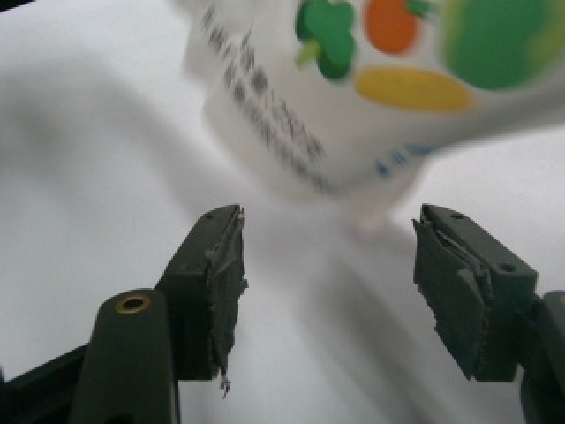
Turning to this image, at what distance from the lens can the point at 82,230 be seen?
0.532 feet

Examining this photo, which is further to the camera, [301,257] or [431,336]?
[301,257]

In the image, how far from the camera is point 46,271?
0.152 m

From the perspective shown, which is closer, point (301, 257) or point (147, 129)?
point (301, 257)

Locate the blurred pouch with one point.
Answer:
(417, 80)

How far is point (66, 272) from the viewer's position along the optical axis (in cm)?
15.0

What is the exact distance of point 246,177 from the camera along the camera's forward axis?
0.168 m

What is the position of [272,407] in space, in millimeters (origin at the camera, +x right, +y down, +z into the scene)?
(-3, 56, 110)

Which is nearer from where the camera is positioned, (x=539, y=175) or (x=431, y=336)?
(x=431, y=336)

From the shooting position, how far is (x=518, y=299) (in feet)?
0.207

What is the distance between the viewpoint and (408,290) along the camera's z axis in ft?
0.413

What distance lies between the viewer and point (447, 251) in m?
0.079

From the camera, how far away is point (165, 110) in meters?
0.206

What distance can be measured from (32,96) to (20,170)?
2.68 inches

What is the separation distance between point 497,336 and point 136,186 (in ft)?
0.501

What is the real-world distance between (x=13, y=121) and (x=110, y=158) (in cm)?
8.0

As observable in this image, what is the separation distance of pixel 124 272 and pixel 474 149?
5.92 inches

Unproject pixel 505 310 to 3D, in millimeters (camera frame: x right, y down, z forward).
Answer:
(38, 17, 64)
